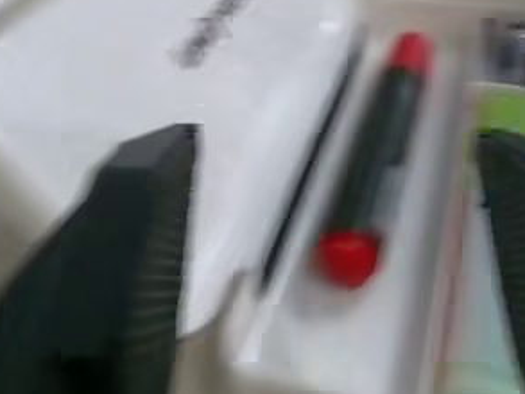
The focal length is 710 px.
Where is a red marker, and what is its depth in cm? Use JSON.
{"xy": [359, 219], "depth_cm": 20.6}
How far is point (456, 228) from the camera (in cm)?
22.1
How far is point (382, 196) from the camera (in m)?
0.217
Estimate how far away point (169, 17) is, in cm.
22.0
